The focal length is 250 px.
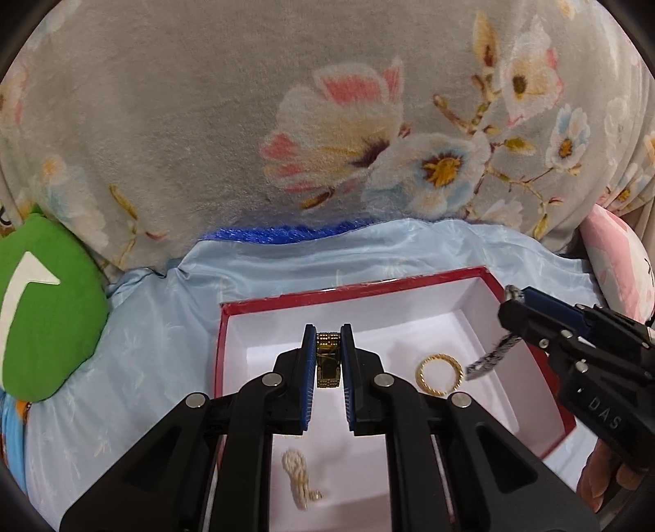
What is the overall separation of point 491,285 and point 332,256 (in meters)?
0.224

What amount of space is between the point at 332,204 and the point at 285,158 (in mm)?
107

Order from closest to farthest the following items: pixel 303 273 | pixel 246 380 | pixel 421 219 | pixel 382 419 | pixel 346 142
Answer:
1. pixel 382 419
2. pixel 246 380
3. pixel 346 142
4. pixel 303 273
5. pixel 421 219

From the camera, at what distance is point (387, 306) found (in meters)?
0.292

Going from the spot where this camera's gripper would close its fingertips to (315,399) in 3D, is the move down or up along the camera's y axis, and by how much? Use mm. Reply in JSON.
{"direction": "down", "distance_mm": 115}

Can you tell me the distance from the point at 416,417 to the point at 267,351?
26.6 cm

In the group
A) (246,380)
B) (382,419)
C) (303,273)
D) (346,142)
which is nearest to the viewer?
(382,419)

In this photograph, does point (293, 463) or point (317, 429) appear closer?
point (293, 463)

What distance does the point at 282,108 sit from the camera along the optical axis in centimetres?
23.6

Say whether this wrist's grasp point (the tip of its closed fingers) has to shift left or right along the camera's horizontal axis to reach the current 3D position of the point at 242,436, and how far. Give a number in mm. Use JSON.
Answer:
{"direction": "left", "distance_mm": 21}

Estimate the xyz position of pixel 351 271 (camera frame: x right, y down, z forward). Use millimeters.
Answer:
(34, 8, 360)

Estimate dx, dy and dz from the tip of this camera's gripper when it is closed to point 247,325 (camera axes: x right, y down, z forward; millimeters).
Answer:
(-89, 32, 135)

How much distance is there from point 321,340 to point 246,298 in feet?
0.826

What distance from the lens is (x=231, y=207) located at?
338mm

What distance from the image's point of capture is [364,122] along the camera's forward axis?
26.6 centimetres

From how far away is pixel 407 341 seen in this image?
308 millimetres

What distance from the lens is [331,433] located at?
223 mm

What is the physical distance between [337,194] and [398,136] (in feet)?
0.398

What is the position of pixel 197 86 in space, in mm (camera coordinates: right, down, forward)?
(-138, -190, 190)

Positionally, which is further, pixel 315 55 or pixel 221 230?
pixel 221 230

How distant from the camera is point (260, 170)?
0.985 feet

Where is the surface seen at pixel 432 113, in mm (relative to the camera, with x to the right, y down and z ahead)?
(135, -196, 260)

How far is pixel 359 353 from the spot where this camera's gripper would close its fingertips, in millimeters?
37

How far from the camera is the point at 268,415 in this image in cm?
6.5

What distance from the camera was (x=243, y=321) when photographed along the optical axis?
259 millimetres

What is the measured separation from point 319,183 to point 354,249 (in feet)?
0.348

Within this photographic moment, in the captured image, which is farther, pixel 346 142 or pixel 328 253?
pixel 328 253
